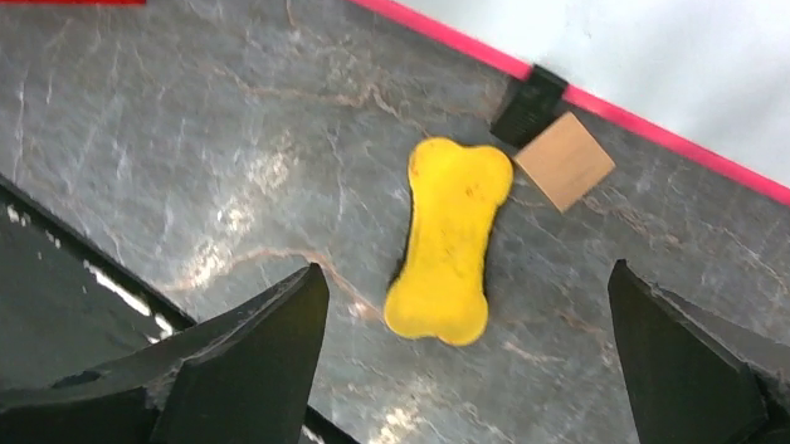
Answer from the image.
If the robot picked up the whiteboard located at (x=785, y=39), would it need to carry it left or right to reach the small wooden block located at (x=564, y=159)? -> left
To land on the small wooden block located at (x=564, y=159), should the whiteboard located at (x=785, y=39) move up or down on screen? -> down
